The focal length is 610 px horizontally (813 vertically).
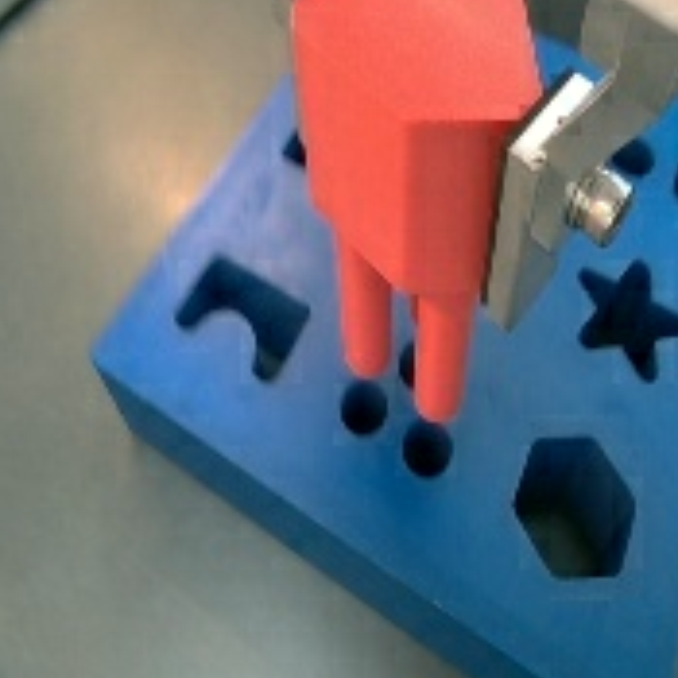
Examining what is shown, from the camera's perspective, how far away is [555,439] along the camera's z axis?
21.8cm

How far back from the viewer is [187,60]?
1.300 ft

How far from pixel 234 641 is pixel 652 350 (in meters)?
0.188

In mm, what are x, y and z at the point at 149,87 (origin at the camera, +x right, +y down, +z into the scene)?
(-119, -119, 386)

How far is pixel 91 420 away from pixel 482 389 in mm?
181

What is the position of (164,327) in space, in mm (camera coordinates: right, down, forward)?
(-70, -4, 249)

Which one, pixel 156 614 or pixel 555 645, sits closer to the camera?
pixel 555 645

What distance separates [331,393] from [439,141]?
0.129 metres

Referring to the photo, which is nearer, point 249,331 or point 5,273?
point 249,331

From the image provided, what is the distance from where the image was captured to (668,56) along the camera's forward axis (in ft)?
0.282

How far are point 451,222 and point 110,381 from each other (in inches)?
6.69

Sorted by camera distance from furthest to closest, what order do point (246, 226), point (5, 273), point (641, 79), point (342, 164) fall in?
point (5, 273) → point (246, 226) → point (342, 164) → point (641, 79)

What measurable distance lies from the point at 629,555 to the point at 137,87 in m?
0.342

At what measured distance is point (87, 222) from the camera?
342 millimetres

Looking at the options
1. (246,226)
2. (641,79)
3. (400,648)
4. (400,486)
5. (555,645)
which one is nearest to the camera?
(641,79)

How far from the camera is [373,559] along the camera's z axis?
0.673ft

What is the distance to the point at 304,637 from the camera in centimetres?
24.3

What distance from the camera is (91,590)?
10.14 inches

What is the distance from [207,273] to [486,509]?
0.137 meters

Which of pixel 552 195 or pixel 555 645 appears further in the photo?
pixel 555 645

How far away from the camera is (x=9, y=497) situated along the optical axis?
277 millimetres

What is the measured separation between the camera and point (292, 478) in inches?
8.62

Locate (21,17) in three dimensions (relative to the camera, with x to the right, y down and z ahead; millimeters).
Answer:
(-217, -165, 424)
